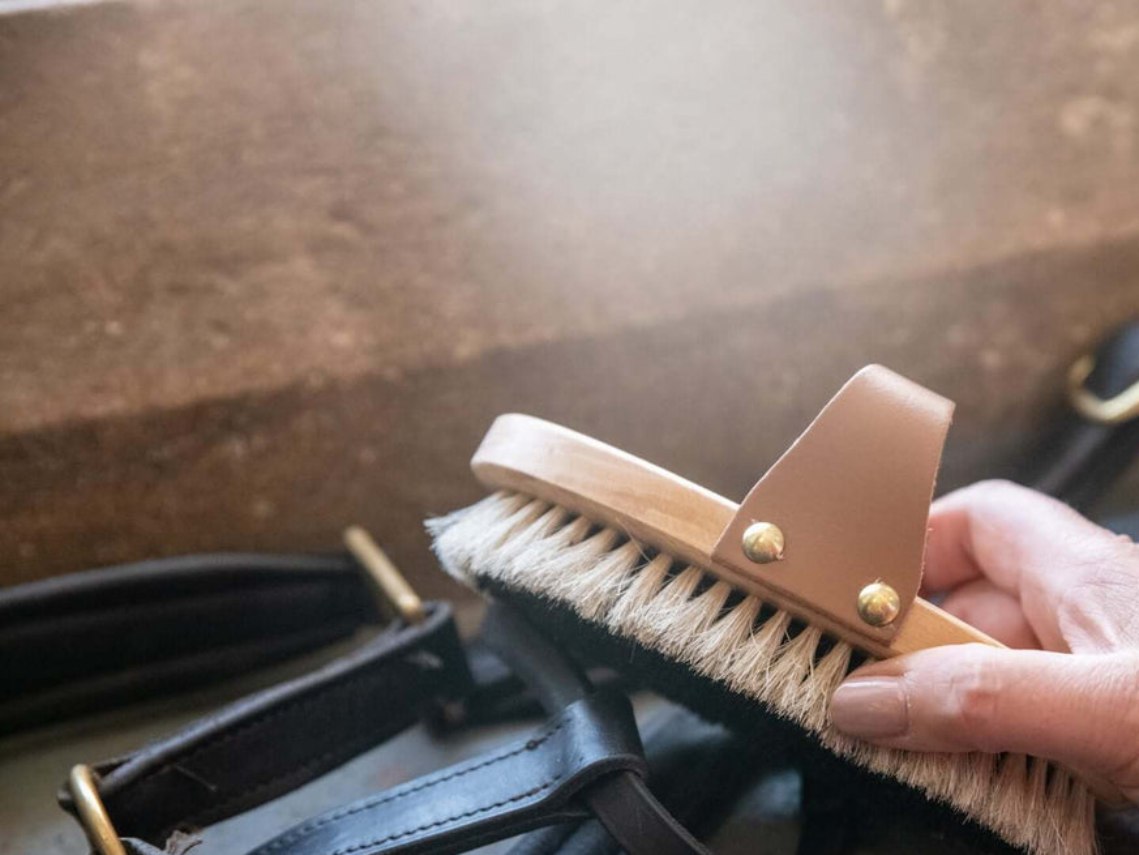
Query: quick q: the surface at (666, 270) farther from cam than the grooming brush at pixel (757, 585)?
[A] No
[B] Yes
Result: B
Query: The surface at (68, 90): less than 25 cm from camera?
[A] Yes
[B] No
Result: B
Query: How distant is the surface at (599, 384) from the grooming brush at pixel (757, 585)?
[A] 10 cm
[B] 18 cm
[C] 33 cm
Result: B
